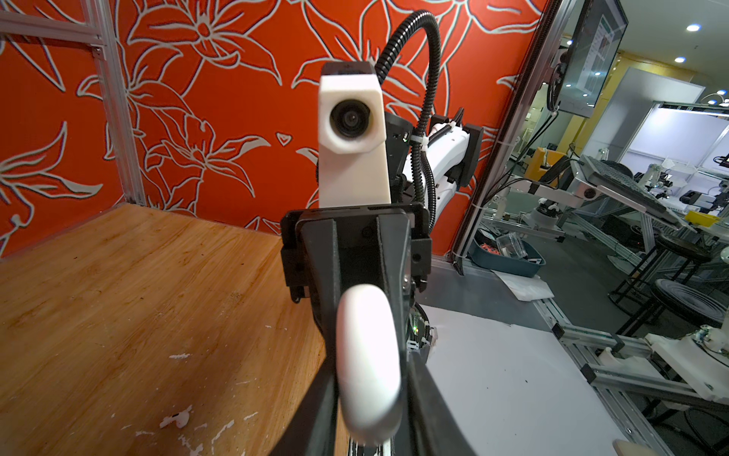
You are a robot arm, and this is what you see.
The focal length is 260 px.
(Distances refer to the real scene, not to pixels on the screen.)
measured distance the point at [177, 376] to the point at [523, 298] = 32.5 inches
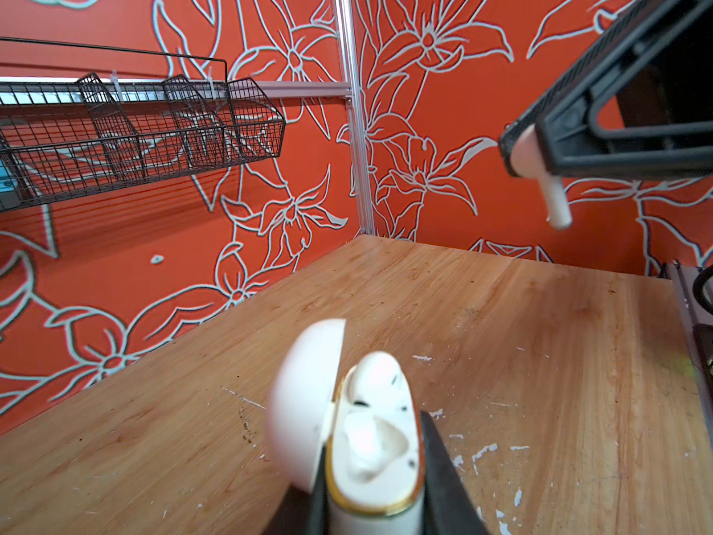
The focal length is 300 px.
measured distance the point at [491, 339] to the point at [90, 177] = 25.6 inches
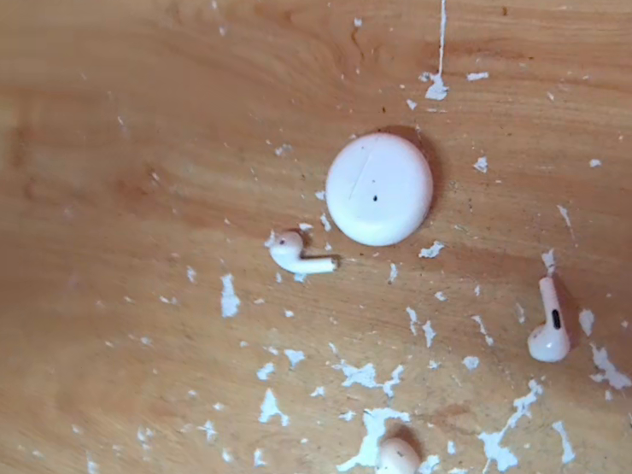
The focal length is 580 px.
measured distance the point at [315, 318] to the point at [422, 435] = 2.7 inches
